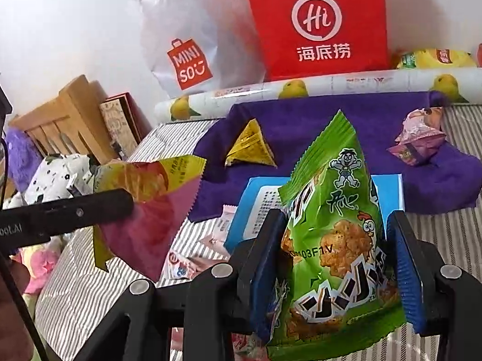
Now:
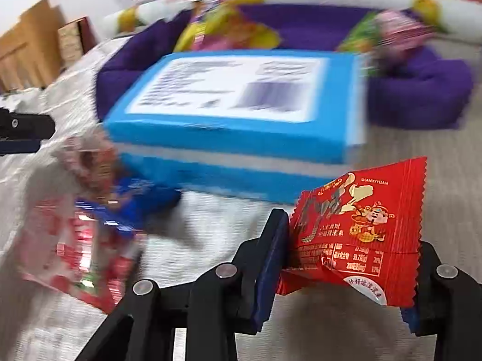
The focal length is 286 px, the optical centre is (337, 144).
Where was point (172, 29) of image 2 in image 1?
[231, 128]
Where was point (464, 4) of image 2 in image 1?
[477, 72]
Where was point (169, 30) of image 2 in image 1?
[229, 129]
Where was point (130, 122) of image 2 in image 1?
hidden
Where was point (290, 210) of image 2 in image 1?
hidden
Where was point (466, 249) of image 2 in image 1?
hidden
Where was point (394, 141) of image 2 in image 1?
[430, 225]
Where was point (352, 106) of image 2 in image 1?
hidden
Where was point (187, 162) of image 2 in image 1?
hidden
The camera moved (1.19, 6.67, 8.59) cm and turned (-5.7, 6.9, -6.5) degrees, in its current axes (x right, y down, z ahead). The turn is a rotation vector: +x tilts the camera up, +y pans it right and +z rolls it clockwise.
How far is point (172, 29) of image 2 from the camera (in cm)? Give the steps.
Same point in image 1: (231, 128)
Lens distortion: too large to triangulate
Estimated depth ≈ 32.1 cm
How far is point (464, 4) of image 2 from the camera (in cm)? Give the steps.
Same point in image 1: (477, 72)
Lens distortion: too large to triangulate
Estimated depth ≈ 34.4 cm
